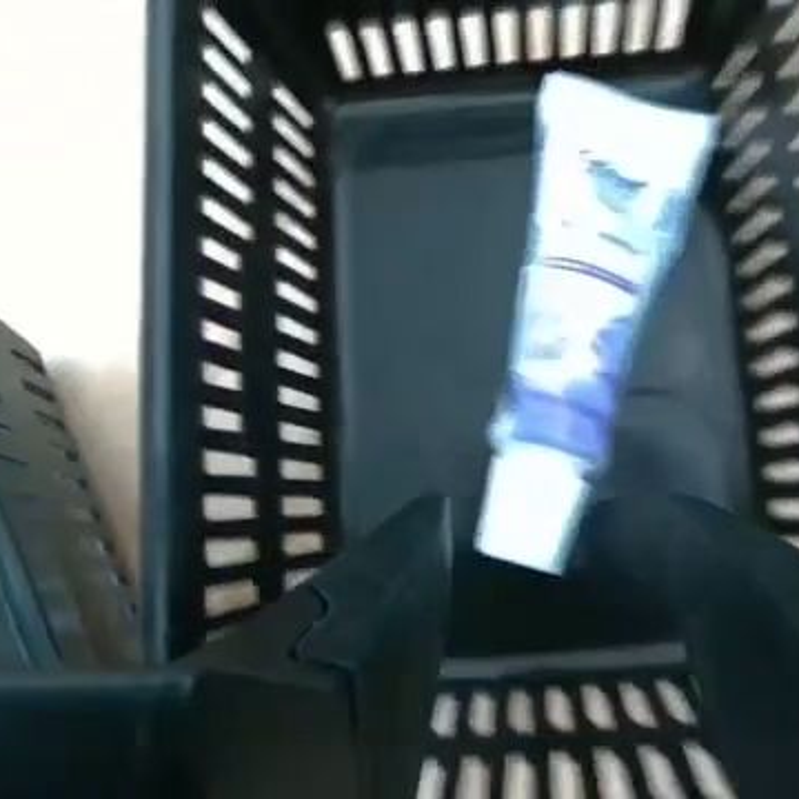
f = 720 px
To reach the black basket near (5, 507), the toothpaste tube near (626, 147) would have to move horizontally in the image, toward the left.
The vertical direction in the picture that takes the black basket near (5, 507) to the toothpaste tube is up.
